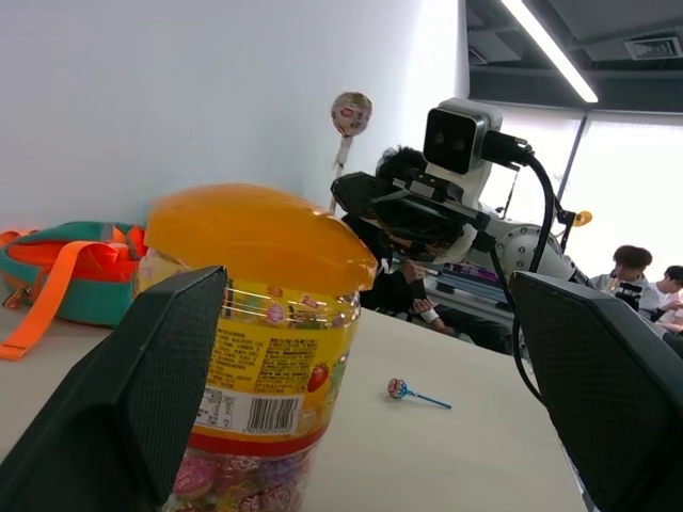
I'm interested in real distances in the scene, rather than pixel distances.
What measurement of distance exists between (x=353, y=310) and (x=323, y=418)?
0.221 feet

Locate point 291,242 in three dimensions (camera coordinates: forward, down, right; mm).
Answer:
(204, -8, -23)

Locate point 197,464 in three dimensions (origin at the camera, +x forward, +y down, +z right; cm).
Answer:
(21.9, 10.7, -7.4)

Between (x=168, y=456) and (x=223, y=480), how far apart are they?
18.0cm

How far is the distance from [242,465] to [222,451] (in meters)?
0.015

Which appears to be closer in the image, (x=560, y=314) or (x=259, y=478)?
(x=560, y=314)

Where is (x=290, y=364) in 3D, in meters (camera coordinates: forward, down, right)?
(0.210, 0.052, -0.024)

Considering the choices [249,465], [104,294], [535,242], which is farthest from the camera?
[104,294]

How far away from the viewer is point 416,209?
269 mm

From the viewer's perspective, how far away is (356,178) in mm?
289

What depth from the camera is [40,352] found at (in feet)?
1.362

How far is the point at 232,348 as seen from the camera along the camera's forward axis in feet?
0.650

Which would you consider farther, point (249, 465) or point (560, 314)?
point (249, 465)

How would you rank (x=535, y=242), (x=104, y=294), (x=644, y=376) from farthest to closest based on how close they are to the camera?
(x=104, y=294) → (x=535, y=242) → (x=644, y=376)

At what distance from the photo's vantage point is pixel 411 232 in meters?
0.278

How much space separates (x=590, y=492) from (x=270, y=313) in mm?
150

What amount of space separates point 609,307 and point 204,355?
7.7 centimetres

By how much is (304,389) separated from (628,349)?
17.7 centimetres

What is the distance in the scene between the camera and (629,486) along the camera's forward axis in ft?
0.206

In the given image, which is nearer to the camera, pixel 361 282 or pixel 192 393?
pixel 192 393

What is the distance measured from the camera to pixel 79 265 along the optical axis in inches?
19.50

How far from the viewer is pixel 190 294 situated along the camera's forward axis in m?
0.078

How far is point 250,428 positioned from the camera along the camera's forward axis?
0.701 feet
